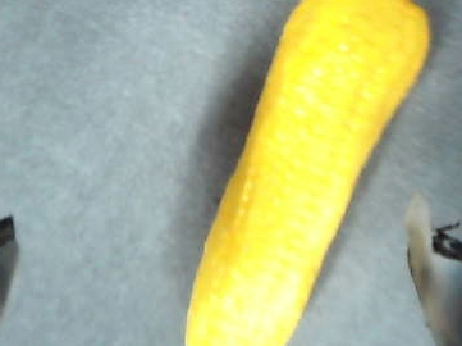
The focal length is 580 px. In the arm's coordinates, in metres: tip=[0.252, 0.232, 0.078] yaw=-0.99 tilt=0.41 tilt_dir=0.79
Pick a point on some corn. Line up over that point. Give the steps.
Corn: at (351, 54)
Where the gripper would land: (228, 212)
Offset right in the image ~ 0.034 m
Offset up in the image ~ 0.047 m
Image right, in the arm's axes = (cos(yaw), sin(yaw)) = (cos(-0.99), sin(-0.99)) = (0.549, -0.836)
Image up, in the arm's axes = (-sin(yaw), cos(yaw)) = (0.836, 0.549)
Move = offset right * image right + offset up * image up = 0.034 * (0.549, -0.836) + 0.047 * (0.836, 0.549) = (0.058, -0.003) m
Target = tip + move = (0.252, 0.232) + (0.058, -0.003) = (0.310, 0.229) m
Distance to move = sqrt(0.058**2 + (-0.003)**2) = 0.058 m
Lined up to begin with (within 0.02 m)? 0.058 >= 0.02, so no
